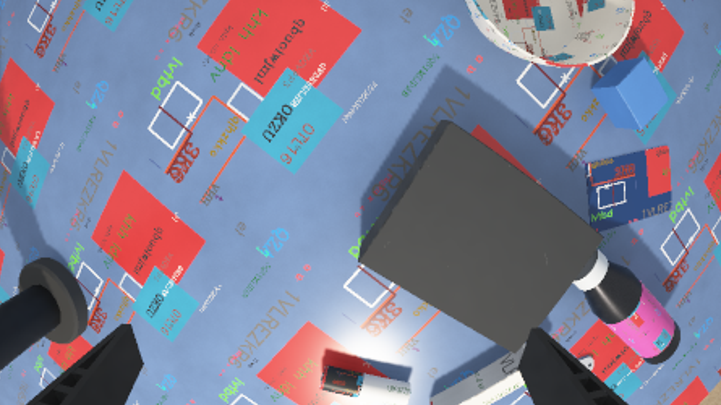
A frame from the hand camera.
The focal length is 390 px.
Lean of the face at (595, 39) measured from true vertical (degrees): 14 deg
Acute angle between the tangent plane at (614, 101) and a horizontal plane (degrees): 89 deg
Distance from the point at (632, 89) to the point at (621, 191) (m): 0.083 meters
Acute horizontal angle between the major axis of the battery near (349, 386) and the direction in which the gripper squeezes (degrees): 12 deg
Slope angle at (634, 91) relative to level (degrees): 0 deg
